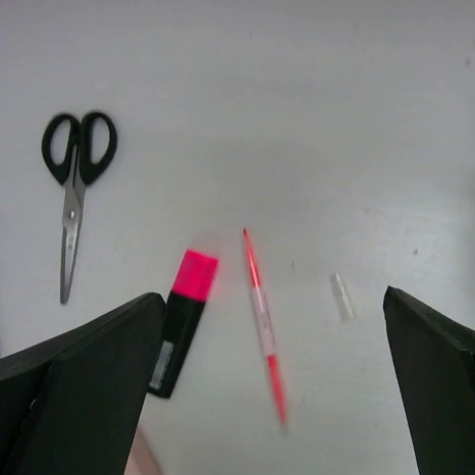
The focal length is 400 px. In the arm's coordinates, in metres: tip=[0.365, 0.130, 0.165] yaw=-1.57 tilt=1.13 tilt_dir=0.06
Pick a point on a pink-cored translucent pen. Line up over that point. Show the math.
Pink-cored translucent pen: pixel (266, 331)
Going straight down, the gripper lands at: (306, 323)
Offset right in the picture ≈ -0.028 m
Offset up in the picture ≈ -0.006 m
Picture right, in the arm's axes = (cos(yaw), sin(yaw)) = (cos(-1.57), sin(-1.57)) = (0.001, -1.000)
Picture up, in the arm's axes = (-sin(yaw), cos(yaw)) = (1.000, 0.001)
Move = offset right × picture right + offset up × picture up = -0.028 × (0.001, -1.000) + (-0.006) × (1.000, 0.001) = (-0.006, 0.028) m
New position = tip + move = (0.365, 0.130) + (-0.006, 0.028) = (0.359, 0.158) m
Distance to move = √((-0.006)² + 0.028²) = 0.029 m
Lined up before the move (within 0.02 m)? 0.029 ≥ 0.02, so no
